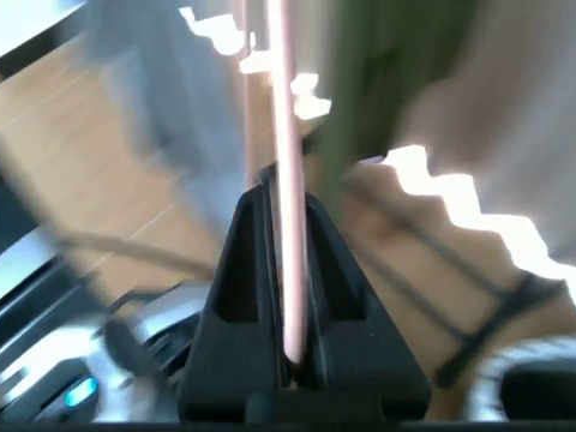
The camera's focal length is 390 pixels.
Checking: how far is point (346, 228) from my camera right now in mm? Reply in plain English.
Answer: Point (346, 228) appears at a camera distance of 1159 millimetres.
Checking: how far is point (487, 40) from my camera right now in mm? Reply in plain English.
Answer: Point (487, 40) appears at a camera distance of 795 millimetres.
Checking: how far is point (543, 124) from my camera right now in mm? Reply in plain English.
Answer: Point (543, 124) appears at a camera distance of 858 millimetres.
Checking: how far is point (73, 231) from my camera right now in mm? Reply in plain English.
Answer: Point (73, 231) appears at a camera distance of 1264 millimetres.
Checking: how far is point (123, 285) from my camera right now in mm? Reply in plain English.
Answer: Point (123, 285) appears at a camera distance of 1165 millimetres.
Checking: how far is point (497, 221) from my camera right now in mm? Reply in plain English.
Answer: Point (497, 221) appears at a camera distance of 1123 millimetres.
